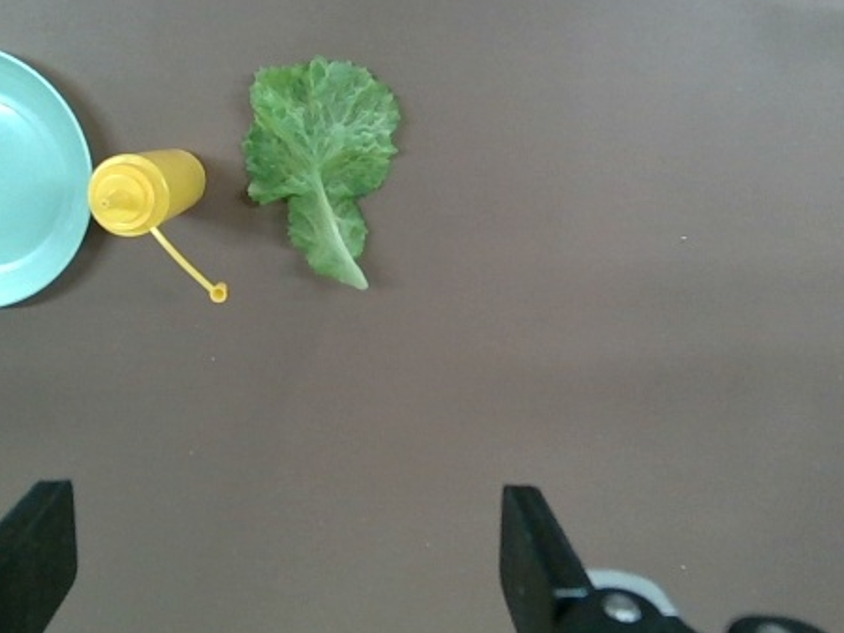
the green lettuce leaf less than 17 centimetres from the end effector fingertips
No.
